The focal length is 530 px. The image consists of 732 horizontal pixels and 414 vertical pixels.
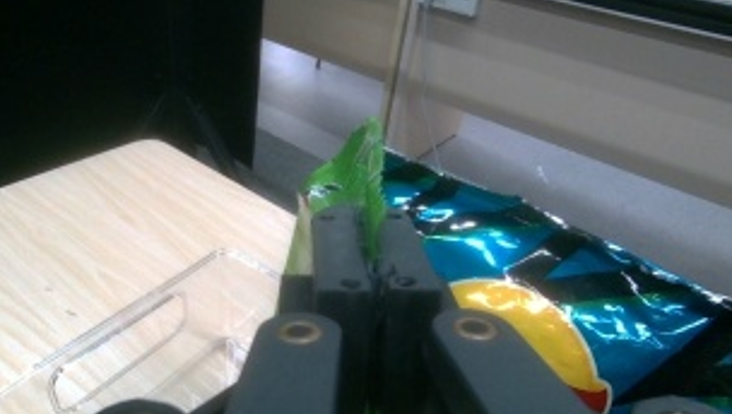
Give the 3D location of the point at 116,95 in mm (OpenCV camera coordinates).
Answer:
(-647, -291, 1298)

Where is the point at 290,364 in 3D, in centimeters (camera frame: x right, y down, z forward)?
(-0.9, 1.9, 6.1)

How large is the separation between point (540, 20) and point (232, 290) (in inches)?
50.07

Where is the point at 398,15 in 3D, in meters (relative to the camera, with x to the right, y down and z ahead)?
(0.089, -0.551, 1.532)

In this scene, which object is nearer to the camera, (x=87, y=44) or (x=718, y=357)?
(x=718, y=357)

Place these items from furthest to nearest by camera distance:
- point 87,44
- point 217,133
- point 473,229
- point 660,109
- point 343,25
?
point 343,25 > point 217,133 > point 660,109 > point 87,44 > point 473,229

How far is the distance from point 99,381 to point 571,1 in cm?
90.3

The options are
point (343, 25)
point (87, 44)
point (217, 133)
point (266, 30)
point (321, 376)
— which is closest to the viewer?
point (321, 376)

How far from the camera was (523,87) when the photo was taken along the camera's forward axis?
4.792 feet

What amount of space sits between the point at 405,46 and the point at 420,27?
6.7 centimetres

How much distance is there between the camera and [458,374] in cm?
6.3

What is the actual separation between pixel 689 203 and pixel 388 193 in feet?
7.12

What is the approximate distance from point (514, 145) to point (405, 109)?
70.2cm

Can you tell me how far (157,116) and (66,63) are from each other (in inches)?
11.93

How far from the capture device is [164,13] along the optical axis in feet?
4.20

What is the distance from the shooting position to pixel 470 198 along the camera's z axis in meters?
0.17

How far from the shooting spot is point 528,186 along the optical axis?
1.95 meters

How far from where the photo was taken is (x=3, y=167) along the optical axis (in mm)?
1118

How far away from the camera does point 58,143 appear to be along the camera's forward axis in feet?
3.97

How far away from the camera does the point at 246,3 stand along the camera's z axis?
122.8 cm

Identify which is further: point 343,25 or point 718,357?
point 343,25

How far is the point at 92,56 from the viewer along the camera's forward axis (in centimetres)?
120.0
